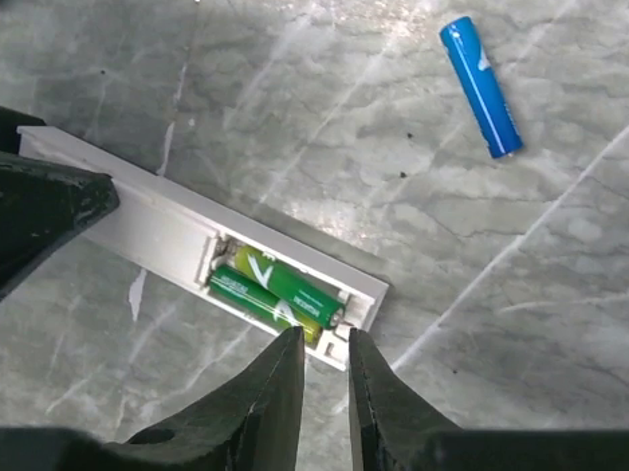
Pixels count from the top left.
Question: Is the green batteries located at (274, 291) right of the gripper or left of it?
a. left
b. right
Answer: a

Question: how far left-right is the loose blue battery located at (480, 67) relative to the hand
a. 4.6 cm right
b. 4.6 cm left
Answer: a

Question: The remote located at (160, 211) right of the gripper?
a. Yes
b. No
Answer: b

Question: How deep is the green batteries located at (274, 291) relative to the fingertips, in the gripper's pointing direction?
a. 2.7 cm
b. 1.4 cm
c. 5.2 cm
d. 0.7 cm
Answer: a

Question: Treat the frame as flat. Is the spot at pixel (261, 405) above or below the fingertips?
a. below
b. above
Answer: a

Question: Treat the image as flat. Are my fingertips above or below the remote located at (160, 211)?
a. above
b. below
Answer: b

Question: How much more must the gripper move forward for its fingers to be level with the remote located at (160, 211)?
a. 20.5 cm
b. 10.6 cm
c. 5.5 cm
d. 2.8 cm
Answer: c

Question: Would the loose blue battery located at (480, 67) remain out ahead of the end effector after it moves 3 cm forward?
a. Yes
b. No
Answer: a

